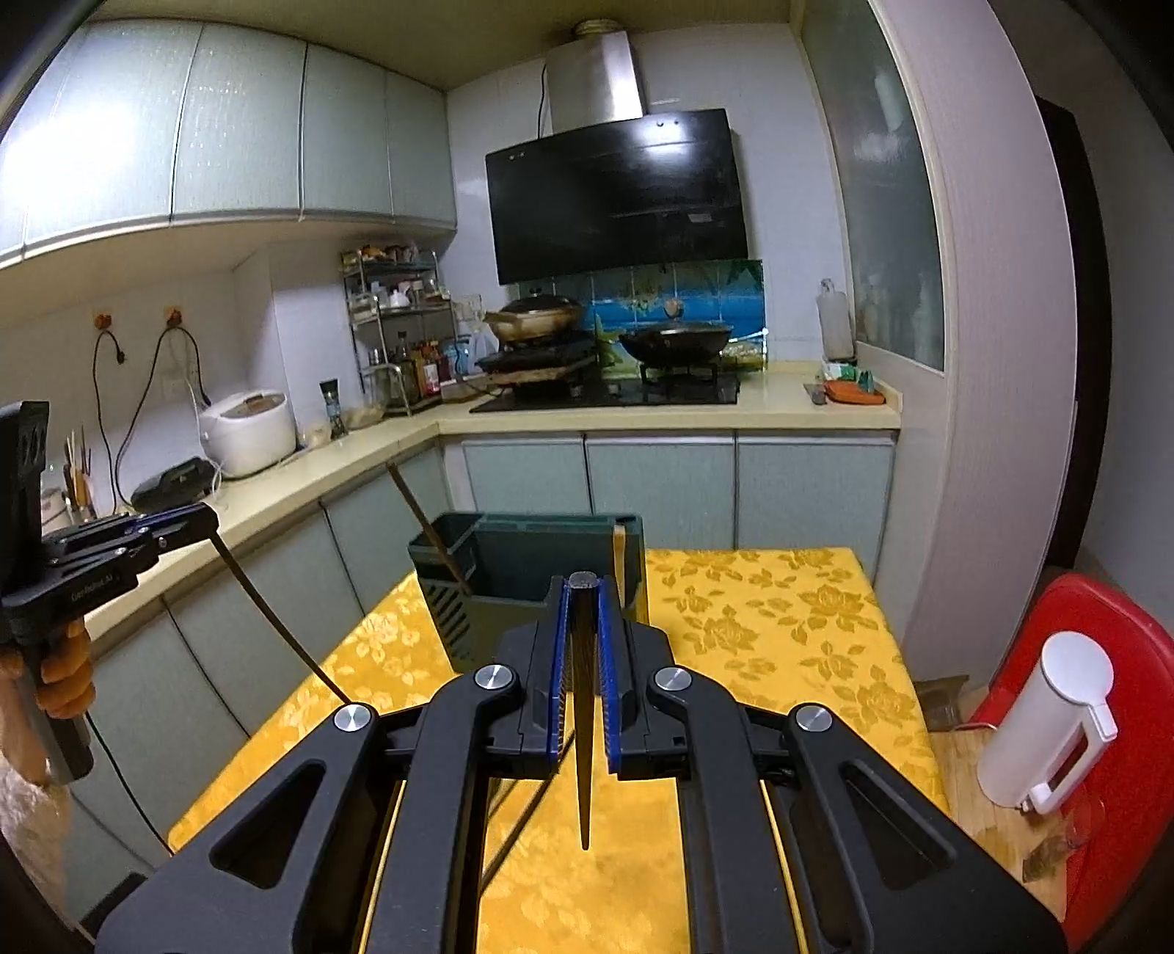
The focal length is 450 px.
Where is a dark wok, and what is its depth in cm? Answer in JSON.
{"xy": [670, 343], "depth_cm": 106.7}
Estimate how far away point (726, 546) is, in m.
1.061
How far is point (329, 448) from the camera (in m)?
1.117
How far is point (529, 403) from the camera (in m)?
1.230
